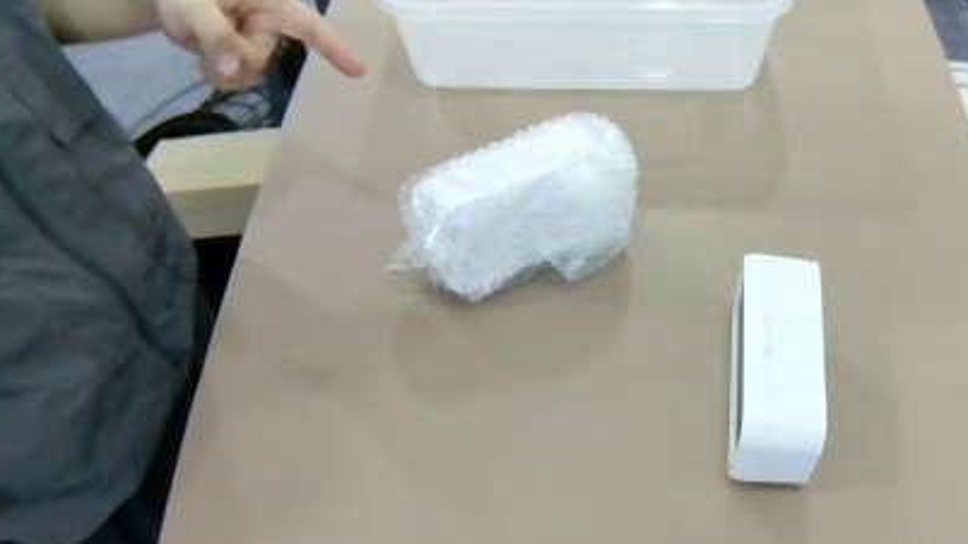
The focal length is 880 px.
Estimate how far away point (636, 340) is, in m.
0.583
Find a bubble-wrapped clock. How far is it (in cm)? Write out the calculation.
Position in the image: (521, 203)
Opposite edges: (495, 142), (538, 270)
Span in pixels = √((538 − 495)² + (270 − 142)²) = 135 px
Physical span ≈ 9.1 cm
Depth = focal length × physical span ÷ span in pixels = 880 × 9.1 ÷ 135 = 59.3 cm
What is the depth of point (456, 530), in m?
0.516
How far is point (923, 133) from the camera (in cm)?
69.0
